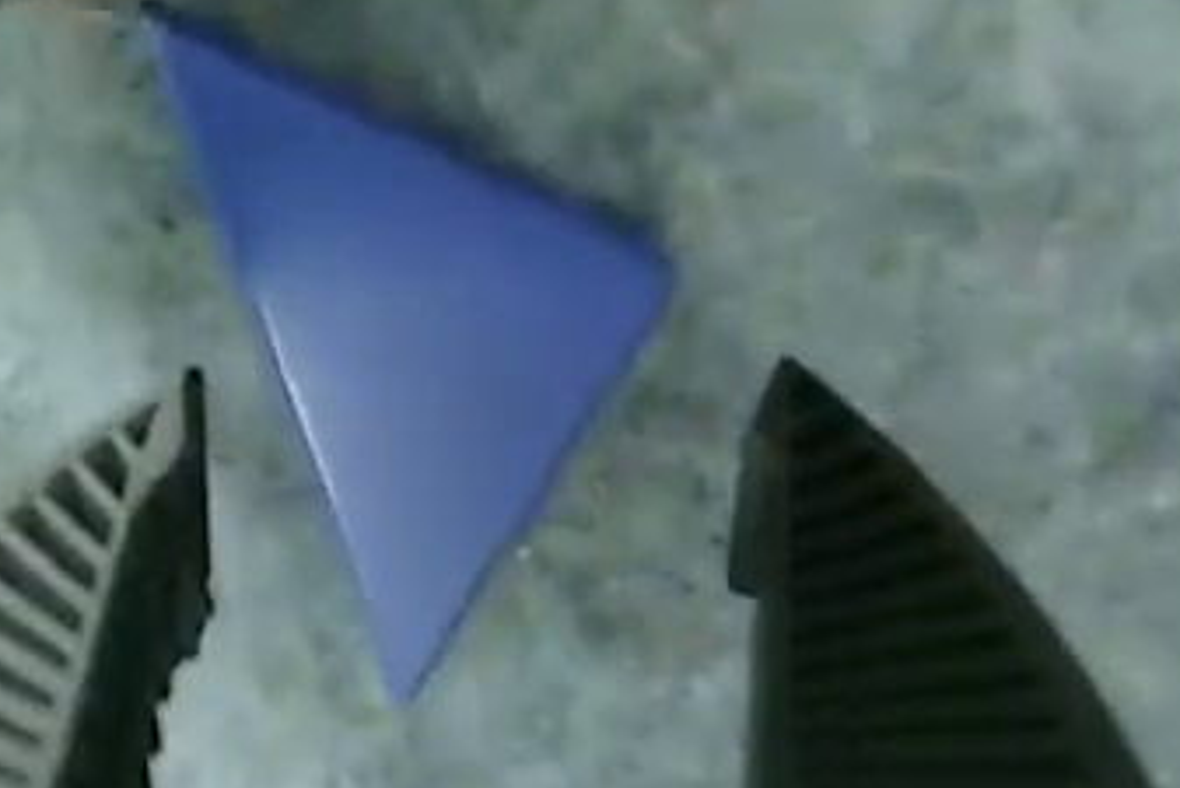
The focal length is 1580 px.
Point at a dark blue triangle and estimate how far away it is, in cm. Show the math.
Position in the image: (449, 313)
Endpoints: (273, 360), (621, 230)
Span in pixels = sqrt((621 - 273)^2 + (360 - 230)^2) = 371 px
Physical span ≈ 3.0 cm
Depth = focal length * physical span / span in pixels = 1580 * 3.0 / 371 = 12.8 cm
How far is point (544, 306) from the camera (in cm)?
12.8
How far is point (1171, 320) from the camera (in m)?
0.140
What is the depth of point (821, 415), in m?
0.119
